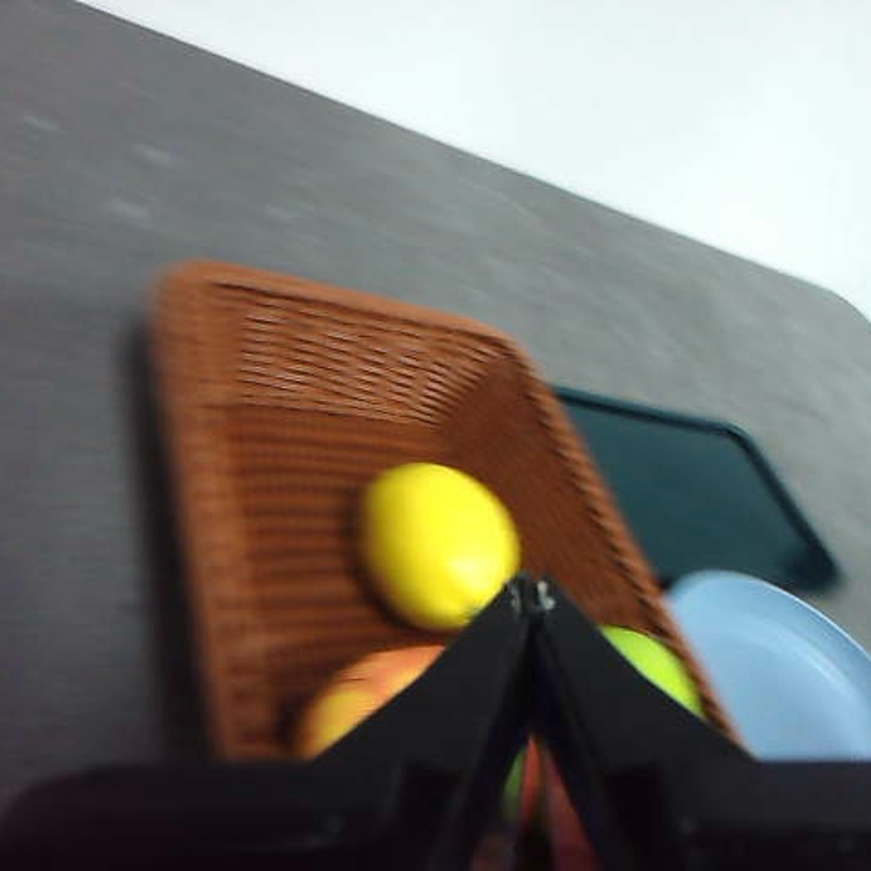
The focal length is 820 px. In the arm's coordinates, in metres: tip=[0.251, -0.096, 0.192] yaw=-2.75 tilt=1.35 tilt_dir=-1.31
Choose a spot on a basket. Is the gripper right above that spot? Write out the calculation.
Basket: at (280, 454)
Where the gripper would land: below the picture
Offset right in the picture ≈ -0.039 m
Offset up in the picture ≈ 0.211 m
Picture right, in the arm's axes = (cos(yaw), sin(yaw)) = (cos(-2.75), sin(-2.75)) = (-0.924, -0.382)
Picture up, in the arm's axes = (-sin(yaw), cos(yaw)) = (0.382, -0.924)
Move = offset right * picture right + offset up * picture up = -0.039 * (-0.924, -0.382) + 0.211 * (0.382, -0.924) = (0.117, -0.180) m
Target = tip + move = (0.251, -0.096) + (0.117, -0.180) = (0.368, -0.276) m
Distance to move = sqrt(0.117^2 + (-0.180)^2) = 0.215 m
Lined up (within 0.02 m)? 0.215 >= 0.02, so no
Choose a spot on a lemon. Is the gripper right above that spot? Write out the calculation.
Lemon: at (440, 543)
Where the gripper would land: below the picture
Offset right in the picture ≈ 0.028 m
Offset up in the picture ≈ 0.145 m
Picture right, in the arm's axes = (cos(yaw), sin(yaw)) = (cos(-2.75), sin(-2.75)) = (-0.924, -0.382)
Picture up, in the arm's axes = (-sin(yaw), cos(yaw)) = (0.382, -0.924)
Move = offset right * picture right + offset up * picture up = 0.028 * (-0.924, -0.382) + 0.145 * (0.382, -0.924) = (0.030, -0.145) m
Target = tip + move = (0.251, -0.096) + (0.030, -0.145) = (0.281, -0.241) m
Distance to move = sqrt(0.030^2 + (-0.145)^2) = 0.148 m
Lined up (within 0.02 m)? 0.148 >= 0.02, so no
